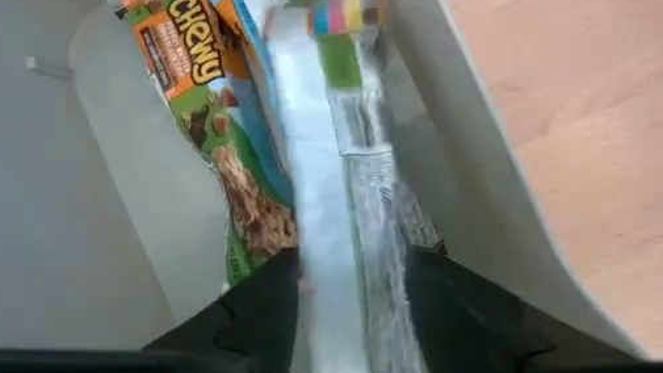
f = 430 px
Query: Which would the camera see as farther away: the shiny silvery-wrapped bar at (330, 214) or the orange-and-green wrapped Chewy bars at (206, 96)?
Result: orange-and-green wrapped Chewy bars
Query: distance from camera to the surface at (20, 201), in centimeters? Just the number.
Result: 12.5
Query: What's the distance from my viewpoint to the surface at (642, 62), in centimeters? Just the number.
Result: 14.9
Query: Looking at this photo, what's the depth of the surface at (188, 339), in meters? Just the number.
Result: 0.059
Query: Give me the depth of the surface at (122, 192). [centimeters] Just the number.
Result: 16.7
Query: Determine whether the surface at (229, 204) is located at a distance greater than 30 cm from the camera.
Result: No.
